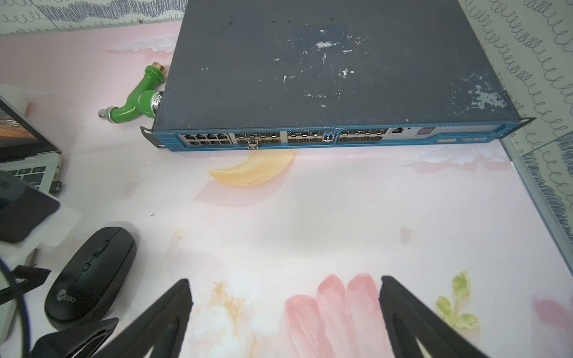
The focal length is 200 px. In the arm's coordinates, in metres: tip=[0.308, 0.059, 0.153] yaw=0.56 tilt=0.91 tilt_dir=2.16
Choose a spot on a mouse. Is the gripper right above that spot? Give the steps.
Mouse: at (86, 286)
Where the gripper would land: (289, 283)
Gap right in the picture ≈ -0.204 m
Gap up in the picture ≈ -0.003 m
Picture right, in the arm's axes = (cos(yaw), sin(yaw)) = (cos(0.56), sin(0.56)) = (0.847, 0.531)
Picture up, in the arm's axes = (-sin(yaw), cos(yaw)) = (-0.531, 0.847)
Move = gap right × picture right + gap up × picture up = -0.204 × (0.847, 0.531) + (-0.003) × (-0.531, 0.847) = (-0.171, -0.111) m
New position = tip + move = (0.308, 0.059) + (-0.171, -0.111) = (0.137, -0.052) m
Distance to move = √((-0.171)² + (-0.111)²) = 0.204 m
Lined up (within 0.02 m)? 0.204 ≥ 0.02, so no
